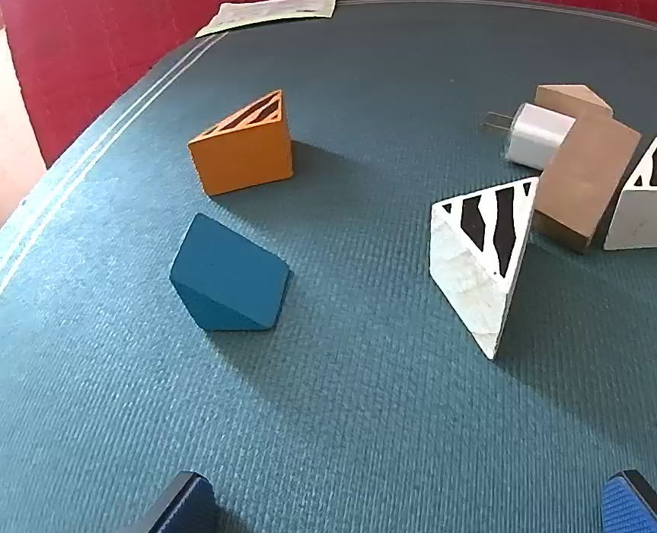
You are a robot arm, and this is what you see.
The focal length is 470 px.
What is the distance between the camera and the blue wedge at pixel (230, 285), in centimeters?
14.3 cm

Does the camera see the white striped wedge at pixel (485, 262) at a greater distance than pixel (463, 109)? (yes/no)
No

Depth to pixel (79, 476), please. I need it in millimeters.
118 mm

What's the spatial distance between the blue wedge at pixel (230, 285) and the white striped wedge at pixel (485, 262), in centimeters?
7.6 cm

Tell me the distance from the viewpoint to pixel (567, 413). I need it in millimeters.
110 mm

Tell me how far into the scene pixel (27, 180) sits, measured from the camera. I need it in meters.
1.161 m

